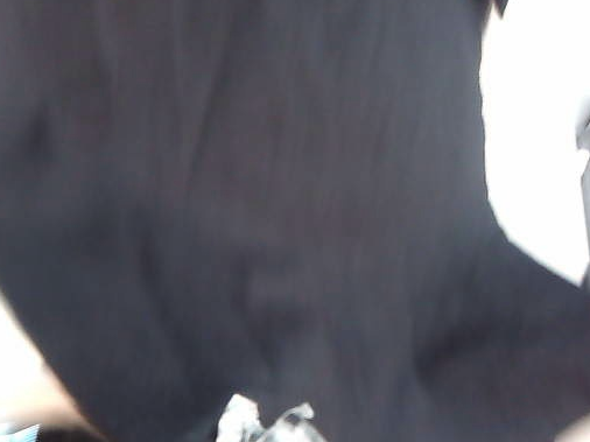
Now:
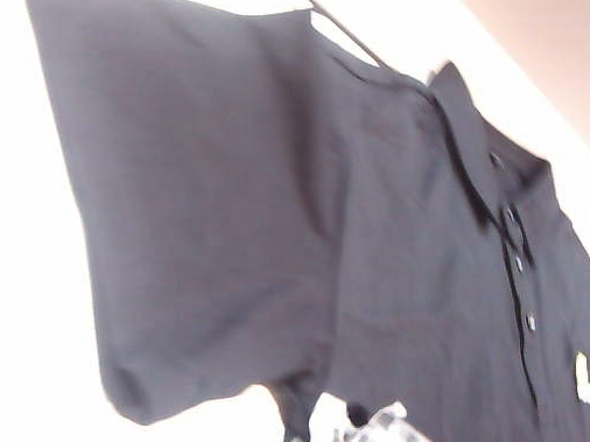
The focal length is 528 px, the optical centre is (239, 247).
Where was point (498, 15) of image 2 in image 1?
out of view
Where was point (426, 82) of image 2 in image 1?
out of view
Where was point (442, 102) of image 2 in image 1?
out of view
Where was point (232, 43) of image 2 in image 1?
out of view
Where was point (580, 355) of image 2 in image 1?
out of view
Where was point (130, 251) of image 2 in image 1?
out of view
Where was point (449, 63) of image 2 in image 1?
out of view
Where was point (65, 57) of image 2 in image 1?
out of view
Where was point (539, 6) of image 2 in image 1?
out of view
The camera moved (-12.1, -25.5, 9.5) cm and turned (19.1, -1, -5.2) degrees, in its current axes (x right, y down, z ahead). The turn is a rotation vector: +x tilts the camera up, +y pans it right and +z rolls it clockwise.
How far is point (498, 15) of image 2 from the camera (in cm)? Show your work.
Match in image 1: out of view, so can't triangulate
Depth ≈ 46.4 cm
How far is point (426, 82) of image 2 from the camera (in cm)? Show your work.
Match in image 1: out of view, so can't triangulate
Depth ≈ 38.4 cm
